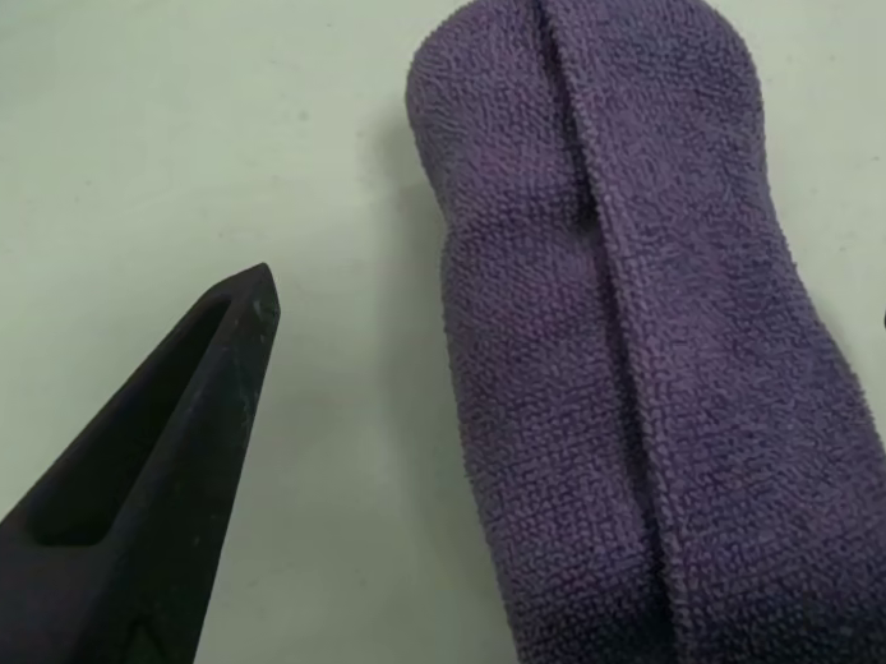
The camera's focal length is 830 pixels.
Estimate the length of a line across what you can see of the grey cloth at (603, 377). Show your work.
Real size ≈ 4.9 cm
Opposite edges: (460, 417), (817, 318)
Apparent size = √((817 - 460)² + (417 - 318)²) = 370 px
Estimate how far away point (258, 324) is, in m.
0.115
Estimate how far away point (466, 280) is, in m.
0.112
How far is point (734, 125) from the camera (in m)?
0.115
